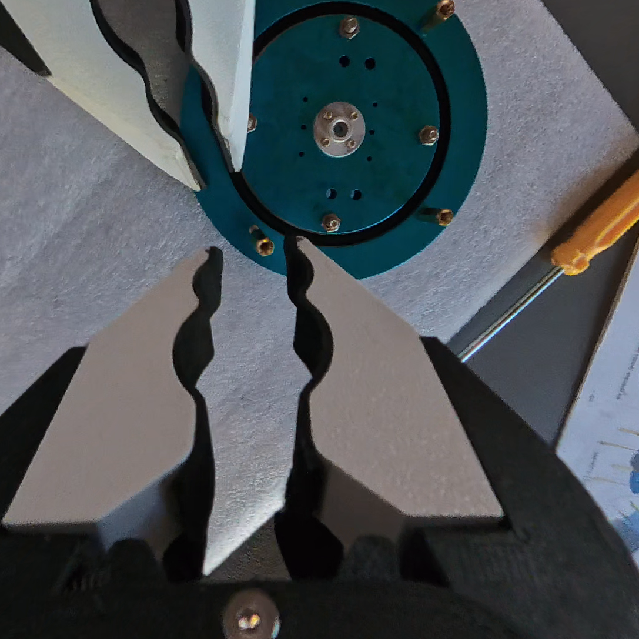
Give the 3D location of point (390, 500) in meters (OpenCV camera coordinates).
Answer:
(0.009, 0.025, 0.069)

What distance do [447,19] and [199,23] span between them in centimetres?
10.2

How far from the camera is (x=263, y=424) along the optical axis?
0.236 metres

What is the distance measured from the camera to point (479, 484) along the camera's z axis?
0.073m

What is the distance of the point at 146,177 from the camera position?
19.0 cm

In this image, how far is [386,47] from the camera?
0.177 m

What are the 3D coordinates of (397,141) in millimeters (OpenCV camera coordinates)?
(29, -71, 188)

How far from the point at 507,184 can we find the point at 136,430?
0.212 meters

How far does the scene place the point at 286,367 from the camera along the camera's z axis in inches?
9.06

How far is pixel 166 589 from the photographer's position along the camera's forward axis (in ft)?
0.174

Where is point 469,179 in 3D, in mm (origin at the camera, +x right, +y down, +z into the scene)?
(59, -58, 199)

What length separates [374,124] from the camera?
0.184 m

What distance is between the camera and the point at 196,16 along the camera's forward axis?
0.410ft

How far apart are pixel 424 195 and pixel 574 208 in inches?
3.58

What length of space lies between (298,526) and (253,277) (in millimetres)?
135

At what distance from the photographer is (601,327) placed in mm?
271
